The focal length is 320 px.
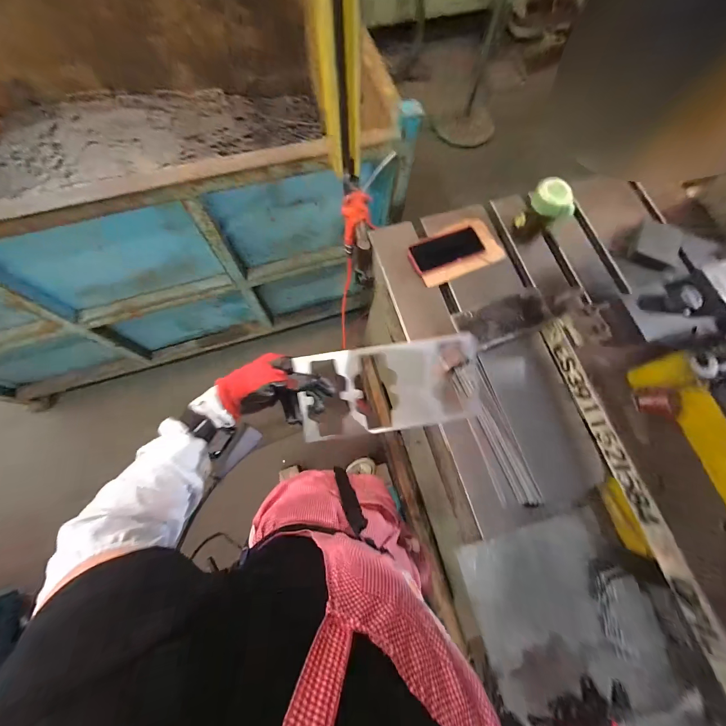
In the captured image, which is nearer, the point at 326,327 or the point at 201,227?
the point at 201,227

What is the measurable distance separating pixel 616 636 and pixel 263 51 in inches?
94.39

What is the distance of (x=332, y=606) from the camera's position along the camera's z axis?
21.5 cm

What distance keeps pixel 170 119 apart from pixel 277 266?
36.35 inches

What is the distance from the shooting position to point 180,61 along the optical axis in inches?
56.66

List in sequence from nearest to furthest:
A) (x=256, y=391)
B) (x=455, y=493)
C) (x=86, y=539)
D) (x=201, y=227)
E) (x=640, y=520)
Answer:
1. (x=86, y=539)
2. (x=256, y=391)
3. (x=640, y=520)
4. (x=455, y=493)
5. (x=201, y=227)

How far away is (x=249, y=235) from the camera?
3.402 ft

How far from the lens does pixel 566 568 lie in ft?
1.781

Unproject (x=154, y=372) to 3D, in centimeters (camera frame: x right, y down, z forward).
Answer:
(-105.6, 4.7, 160.6)

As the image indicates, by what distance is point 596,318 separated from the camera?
49.6cm

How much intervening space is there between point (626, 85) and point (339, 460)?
169.6 centimetres

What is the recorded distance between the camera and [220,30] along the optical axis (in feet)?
4.697

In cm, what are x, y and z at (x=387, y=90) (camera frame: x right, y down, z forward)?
(6.7, -74.6, 87.0)

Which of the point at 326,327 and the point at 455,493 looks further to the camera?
the point at 326,327

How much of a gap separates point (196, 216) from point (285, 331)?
0.821 metres

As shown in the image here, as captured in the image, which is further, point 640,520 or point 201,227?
point 201,227

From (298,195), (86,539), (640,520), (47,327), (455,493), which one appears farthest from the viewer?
(47,327)

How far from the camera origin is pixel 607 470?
521 mm

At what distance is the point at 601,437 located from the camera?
0.513 meters

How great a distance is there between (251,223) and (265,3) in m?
1.280

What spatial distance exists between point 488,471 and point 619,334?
1.053 ft

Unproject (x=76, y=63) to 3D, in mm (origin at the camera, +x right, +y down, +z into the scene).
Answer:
(-1149, -1203, 1273)

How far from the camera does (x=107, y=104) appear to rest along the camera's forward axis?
1.342m
